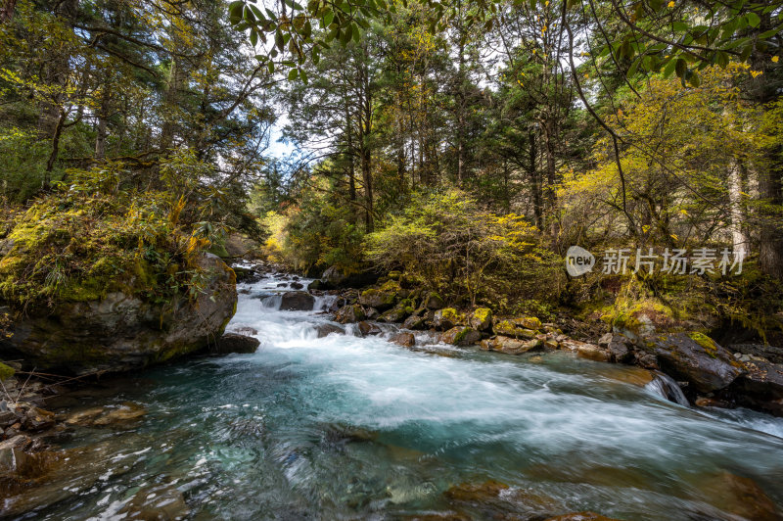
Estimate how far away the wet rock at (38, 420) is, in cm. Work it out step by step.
Opposite edges: (21, 419), (55, 419)
Actual span ≈ 35.1 cm
Span in pixels = 55 − 21 = 34 px
Focal length ≈ 290 px
Distance = focal length × actual span ÷ span in pixels = 290 × 35.1 ÷ 34 = 299.4 cm
